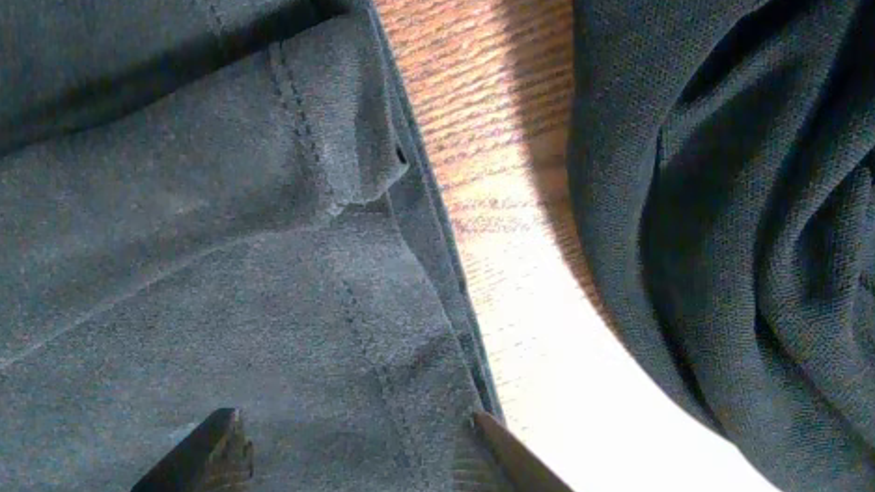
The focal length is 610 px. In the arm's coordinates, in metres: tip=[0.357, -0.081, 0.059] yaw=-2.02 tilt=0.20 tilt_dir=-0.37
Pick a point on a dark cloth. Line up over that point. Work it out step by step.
Dark cloth: pixel (762, 135)
Going straight down, the gripper lands at: (354, 298)
Offset right in the image ≈ 0.086 m
Offset up in the image ≈ 0.043 m
Image right, in the arm's axes = (cos(yaw), sin(yaw)) = (cos(-2.02), sin(-2.02)) = (-0.434, -0.901)
Image up, in the arm's axes = (-sin(yaw), cos(yaw)) = (0.901, -0.434)
Move = offset right × image right + offset up × image up = 0.086 × (-0.434, -0.901) + 0.043 × (0.901, -0.434) = (0.001, -0.096) m
Target = tip + move = (0.357, -0.081) + (0.001, -0.096) = (0.358, -0.177) m
Length of the move = √(0.001² + (-0.096)²) = 0.096 m
Lined up to begin with (within 0.02 m)? 0.096 ≥ 0.02, so no
